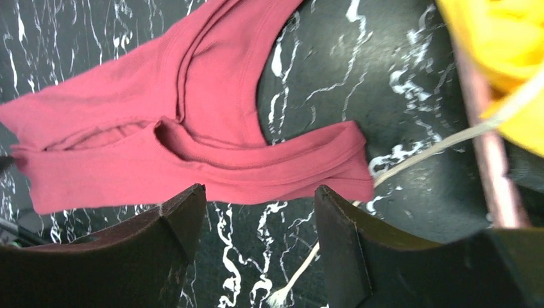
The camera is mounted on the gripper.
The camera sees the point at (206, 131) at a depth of 28.7 centimeters.
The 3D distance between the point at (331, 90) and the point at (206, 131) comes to 13.4 centimeters.
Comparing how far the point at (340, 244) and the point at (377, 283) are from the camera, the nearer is the point at (377, 283).
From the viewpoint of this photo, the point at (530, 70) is 9.7 centimeters away.
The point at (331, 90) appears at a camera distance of 23.0 centimeters.
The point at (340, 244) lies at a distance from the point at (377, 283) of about 3.1 centimeters.
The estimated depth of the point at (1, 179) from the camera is 49.8 centimeters.
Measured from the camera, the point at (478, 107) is 12.4 centimeters away.
